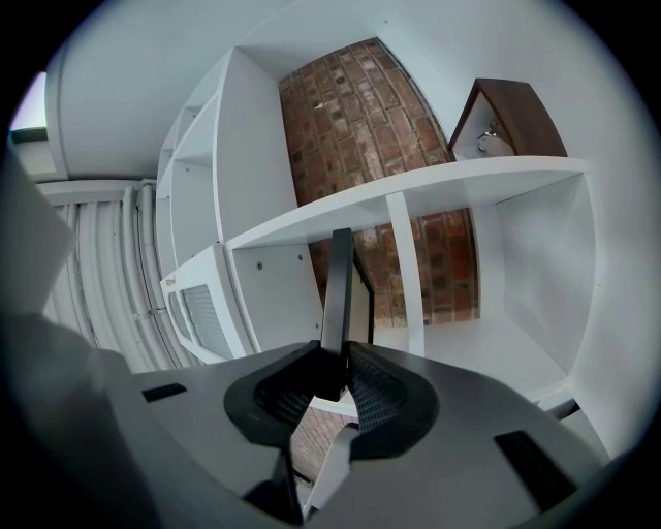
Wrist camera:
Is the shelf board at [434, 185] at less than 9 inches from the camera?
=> yes
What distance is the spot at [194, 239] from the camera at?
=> 16.4 inches
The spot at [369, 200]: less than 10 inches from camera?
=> yes
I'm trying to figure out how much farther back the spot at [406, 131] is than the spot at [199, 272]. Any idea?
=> 3.7 inches
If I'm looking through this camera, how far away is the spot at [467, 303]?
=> 14.1 inches
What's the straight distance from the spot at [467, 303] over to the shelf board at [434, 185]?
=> 16.7 inches
